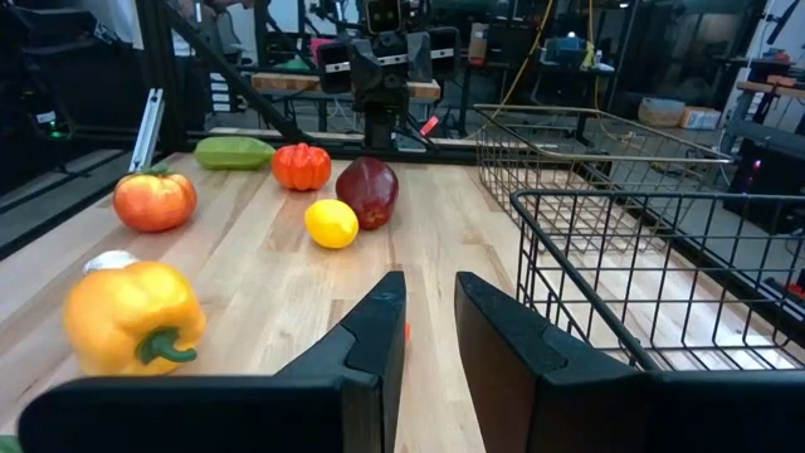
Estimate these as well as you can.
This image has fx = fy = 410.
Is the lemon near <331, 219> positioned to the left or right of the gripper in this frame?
Left, I think.
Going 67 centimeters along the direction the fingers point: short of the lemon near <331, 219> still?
no
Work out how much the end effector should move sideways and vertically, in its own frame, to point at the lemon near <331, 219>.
It's 8.4 centimeters left and 8.9 centimeters down in the gripper's frame.
